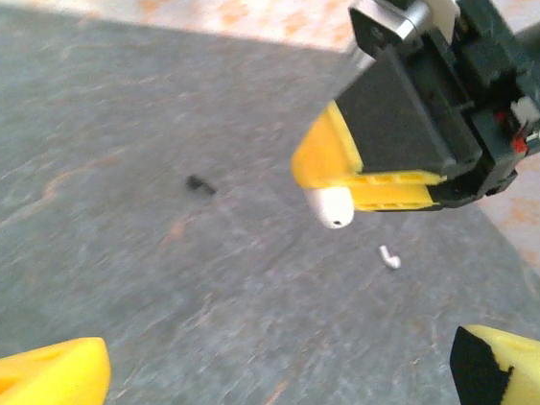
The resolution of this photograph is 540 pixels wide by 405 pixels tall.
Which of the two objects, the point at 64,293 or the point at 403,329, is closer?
the point at 64,293

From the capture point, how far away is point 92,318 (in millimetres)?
279

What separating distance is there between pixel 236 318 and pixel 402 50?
252 mm

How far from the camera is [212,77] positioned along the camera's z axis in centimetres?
54.7

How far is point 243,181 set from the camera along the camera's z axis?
441 millimetres

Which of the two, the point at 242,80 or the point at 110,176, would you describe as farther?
the point at 242,80

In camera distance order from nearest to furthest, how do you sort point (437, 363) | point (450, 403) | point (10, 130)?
point (10, 130)
point (450, 403)
point (437, 363)

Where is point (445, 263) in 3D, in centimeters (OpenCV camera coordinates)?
(24.5, 8.5, 52.1)

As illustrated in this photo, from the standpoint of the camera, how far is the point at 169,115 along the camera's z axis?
45.4 centimetres

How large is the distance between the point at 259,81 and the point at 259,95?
4.0cm

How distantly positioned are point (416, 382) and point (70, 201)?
373 mm

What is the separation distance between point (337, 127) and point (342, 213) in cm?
4.4

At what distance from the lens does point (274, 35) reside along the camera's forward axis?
71.6cm

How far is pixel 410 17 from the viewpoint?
0.198m

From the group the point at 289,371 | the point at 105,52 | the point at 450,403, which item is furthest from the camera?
the point at 105,52

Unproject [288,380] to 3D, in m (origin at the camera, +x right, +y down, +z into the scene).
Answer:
(0.016, 0.151, 0.317)

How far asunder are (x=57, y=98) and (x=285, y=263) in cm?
29.4

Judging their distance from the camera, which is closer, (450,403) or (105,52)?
(450,403)

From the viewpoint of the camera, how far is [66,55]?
44.0cm

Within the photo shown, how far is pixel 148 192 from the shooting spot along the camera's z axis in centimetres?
37.2

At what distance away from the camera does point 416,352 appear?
1.308 feet

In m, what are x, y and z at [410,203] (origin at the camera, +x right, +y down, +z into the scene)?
(0.078, 0.001, 0.208)

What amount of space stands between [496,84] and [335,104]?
2.48 inches
